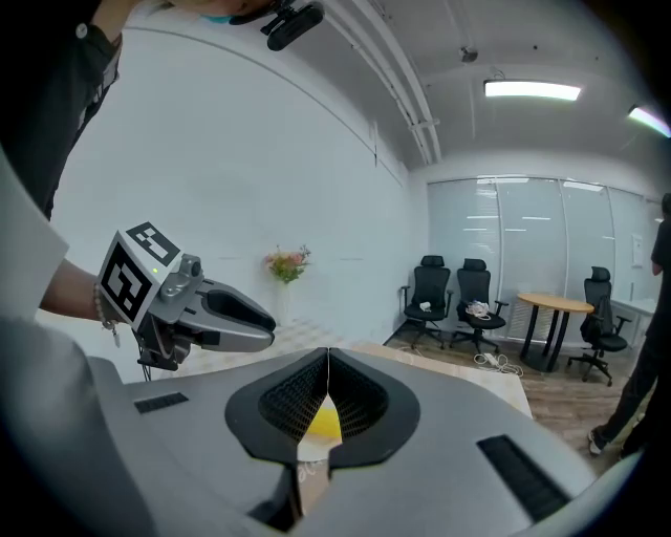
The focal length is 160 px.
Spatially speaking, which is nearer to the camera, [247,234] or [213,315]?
[213,315]

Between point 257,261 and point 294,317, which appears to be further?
point 294,317

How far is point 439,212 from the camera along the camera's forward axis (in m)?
2.138

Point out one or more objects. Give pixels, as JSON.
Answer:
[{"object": "corn cob", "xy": [323, 423]}]

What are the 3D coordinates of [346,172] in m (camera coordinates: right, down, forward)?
(0.084, -0.700, 1.052)

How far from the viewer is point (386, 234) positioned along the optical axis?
1.618 metres

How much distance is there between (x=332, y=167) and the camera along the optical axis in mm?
943

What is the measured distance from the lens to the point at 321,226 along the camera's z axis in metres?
0.905

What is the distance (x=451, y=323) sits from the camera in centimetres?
203.4

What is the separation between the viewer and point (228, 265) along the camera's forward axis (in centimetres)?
54.1

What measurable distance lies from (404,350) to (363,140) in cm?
229.9

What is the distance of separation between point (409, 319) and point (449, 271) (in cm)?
104.8

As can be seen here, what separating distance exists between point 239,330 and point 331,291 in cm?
86.9

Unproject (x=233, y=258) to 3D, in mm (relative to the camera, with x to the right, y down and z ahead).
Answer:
(-395, -38, 555)

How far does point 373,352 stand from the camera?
0.496m

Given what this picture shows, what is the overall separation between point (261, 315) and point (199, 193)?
0.551 meters

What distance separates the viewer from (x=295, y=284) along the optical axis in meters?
0.782

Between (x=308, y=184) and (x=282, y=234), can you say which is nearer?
(x=282, y=234)
